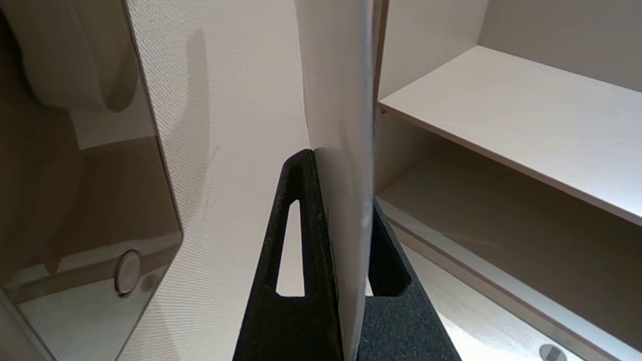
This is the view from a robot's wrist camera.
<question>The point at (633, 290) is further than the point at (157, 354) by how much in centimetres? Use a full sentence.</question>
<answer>Behind the point at (157, 354), at a greater camera distance, sits the point at (633, 290), by 84.7cm.</answer>
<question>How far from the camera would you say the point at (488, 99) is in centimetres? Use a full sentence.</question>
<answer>Along the camera's viewing axis, the point at (488, 99) is 109.3cm out.</answer>
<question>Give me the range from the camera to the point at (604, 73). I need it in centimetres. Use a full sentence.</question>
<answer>Measured from the camera, the point at (604, 73) is 116.8cm away.</answer>
